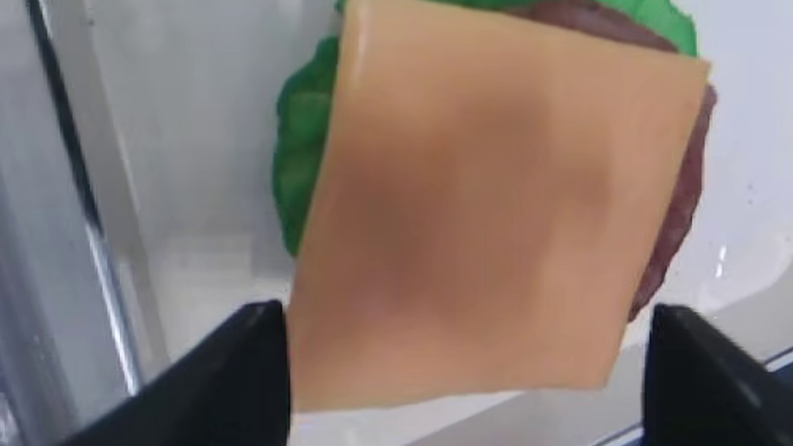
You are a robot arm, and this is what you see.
Q: sideways and vertical correction to aim the gripper at the cheese?
A: right by 0.7 centimetres / up by 1.7 centimetres
Q: Gripper needs to face the patty. What's the shift across and up/down?
A: right by 2.3 centimetres / up by 4.0 centimetres
Q: If I'm looking through this camera, how far away is the patty?
A: 15.9 centimetres
Q: How far from the camera would you say the cheese is?
A: 15.0 centimetres
